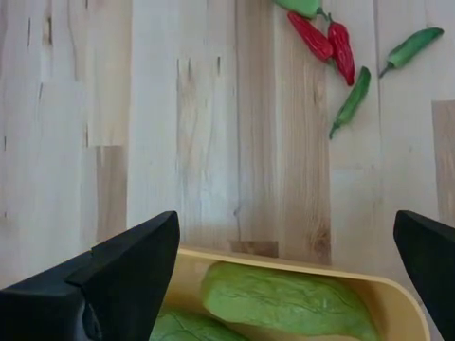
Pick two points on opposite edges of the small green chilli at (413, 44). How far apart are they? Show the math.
Physical size ≈ 5.5 cm
Edges: (382, 71), (435, 27)
Size in the image = √((435 − 382)² + (71 − 27)²) = 69 px
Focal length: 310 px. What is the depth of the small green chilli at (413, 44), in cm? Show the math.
Distance = focal length × physical size / size in the image = 310 × 5.5 / 69 = 24.7 cm
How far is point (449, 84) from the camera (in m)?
0.26
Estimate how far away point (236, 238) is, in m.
0.26
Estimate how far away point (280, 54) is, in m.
0.27
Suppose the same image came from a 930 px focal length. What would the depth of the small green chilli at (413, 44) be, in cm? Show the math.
Distance = focal length × physical size / size in the image = 930 × 5.5 / 69 = 74.1 cm
